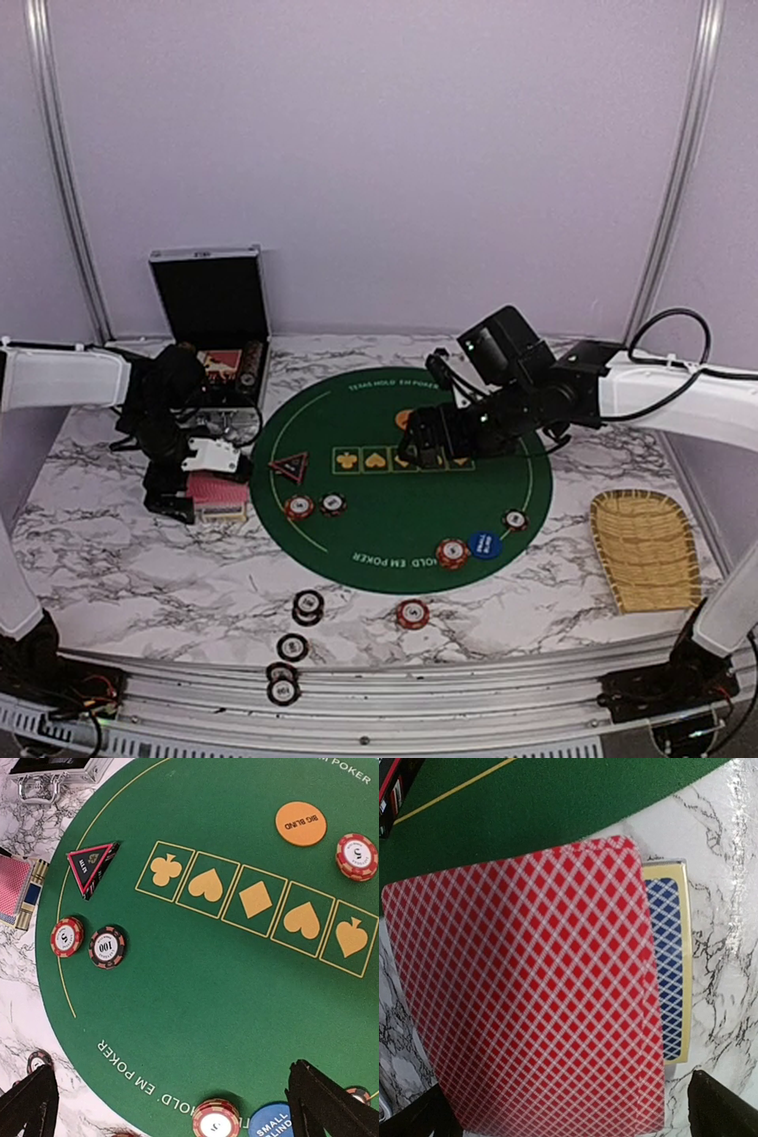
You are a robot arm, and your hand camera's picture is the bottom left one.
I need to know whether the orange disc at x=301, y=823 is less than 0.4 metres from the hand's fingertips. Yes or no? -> Yes.
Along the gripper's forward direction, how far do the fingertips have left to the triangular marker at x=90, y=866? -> Roughly 0.22 metres ahead of the tips.
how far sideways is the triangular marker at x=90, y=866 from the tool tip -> Something like 0.08 metres to the left.
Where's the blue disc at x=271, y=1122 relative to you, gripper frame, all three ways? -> 0.09 metres to the right, 0.13 metres down and 0.04 metres forward from the fingertips.
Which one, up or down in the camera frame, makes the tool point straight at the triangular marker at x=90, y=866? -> Go up.
